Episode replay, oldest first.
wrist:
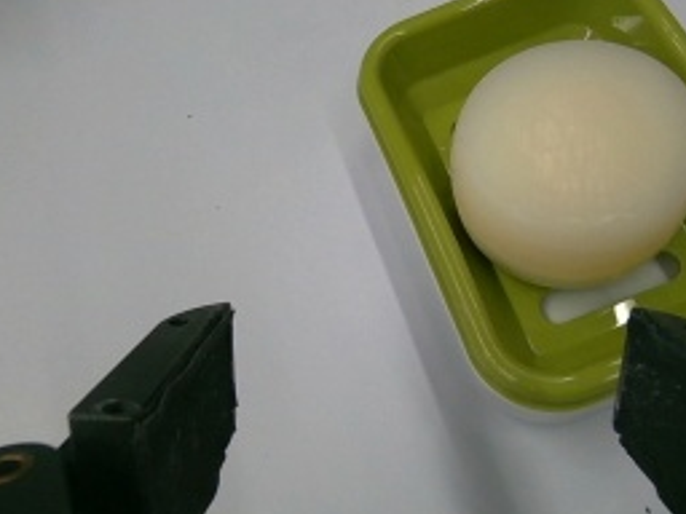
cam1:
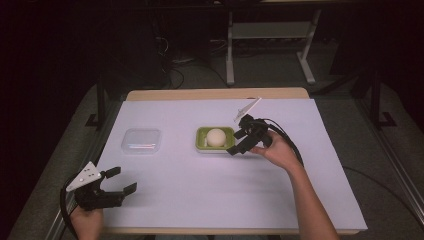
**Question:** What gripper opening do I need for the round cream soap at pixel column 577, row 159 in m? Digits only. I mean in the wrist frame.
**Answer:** 0.066

